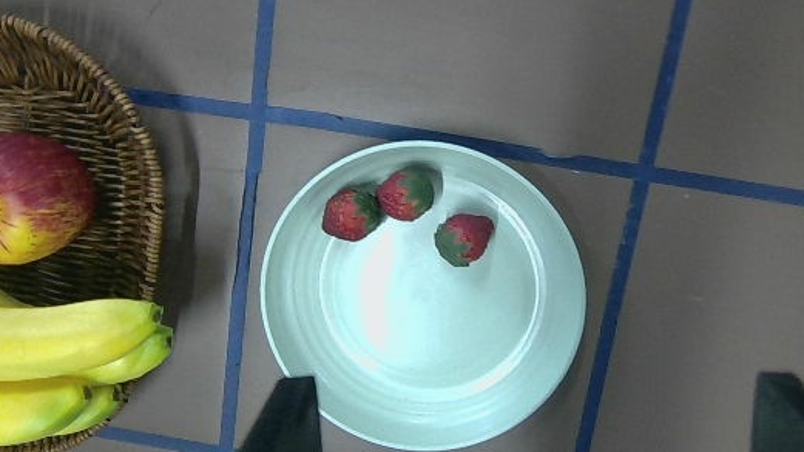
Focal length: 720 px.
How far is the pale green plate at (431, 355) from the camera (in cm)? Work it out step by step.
Actual size ≈ 19.6 cm
Edges: (310, 182), (536, 407)
Size in pixels = √((536 - 310)² + (407 - 182)²) = 319 px
Distance from the camera = focal length × actual size / size in pixels = 720 × 19.6 / 319 = 44.2 cm
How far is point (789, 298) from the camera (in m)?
0.450
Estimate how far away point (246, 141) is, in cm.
44.6
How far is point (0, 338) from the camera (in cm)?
37.6
